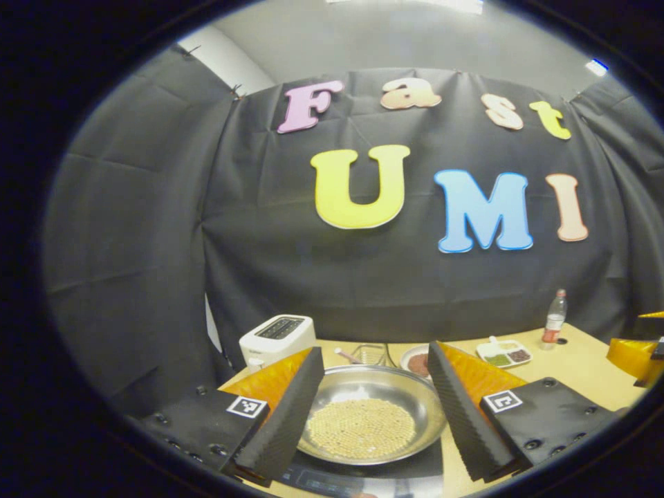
(1) i need the depth for point 535,149
Give it in m. Roughly is fine.
Solution: 0.40
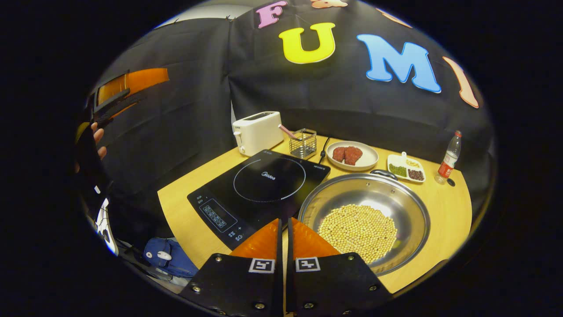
(2) i need the depth for point 288,168
Give it in m. Roughly is fine.
Solution: 0.40
